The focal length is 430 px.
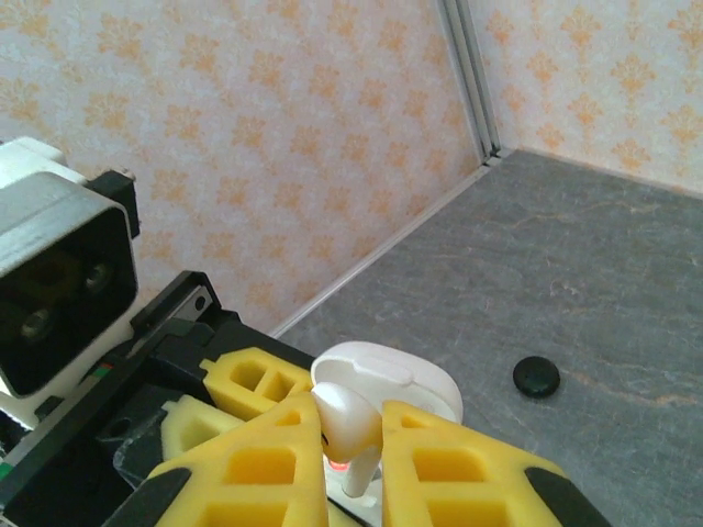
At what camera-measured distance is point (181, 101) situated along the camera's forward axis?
58.9cm

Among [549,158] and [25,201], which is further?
[549,158]

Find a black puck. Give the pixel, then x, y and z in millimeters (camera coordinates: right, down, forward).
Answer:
(537, 378), at (202, 132, 476)

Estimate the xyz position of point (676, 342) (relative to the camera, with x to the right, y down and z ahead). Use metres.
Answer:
(0.346, 0.089, 0.459)

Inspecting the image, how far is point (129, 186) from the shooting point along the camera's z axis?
128mm

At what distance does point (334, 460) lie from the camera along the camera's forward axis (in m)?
0.091

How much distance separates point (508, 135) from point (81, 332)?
33.42 inches

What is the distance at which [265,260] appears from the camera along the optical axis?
29.81 inches

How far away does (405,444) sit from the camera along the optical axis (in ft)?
0.231

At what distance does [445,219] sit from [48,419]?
2.272 ft

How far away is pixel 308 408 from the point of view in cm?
8.4

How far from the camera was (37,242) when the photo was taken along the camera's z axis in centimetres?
9.3

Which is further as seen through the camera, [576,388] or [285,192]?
[285,192]

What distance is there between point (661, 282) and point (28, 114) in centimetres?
79.1

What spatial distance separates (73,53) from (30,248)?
555 mm

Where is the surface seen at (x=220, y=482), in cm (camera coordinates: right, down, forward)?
(-2.0, 3.2, 6.2)

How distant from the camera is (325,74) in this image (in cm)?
67.1

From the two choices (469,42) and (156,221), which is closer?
(156,221)

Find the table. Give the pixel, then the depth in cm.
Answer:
(626, 276), 53.8 cm
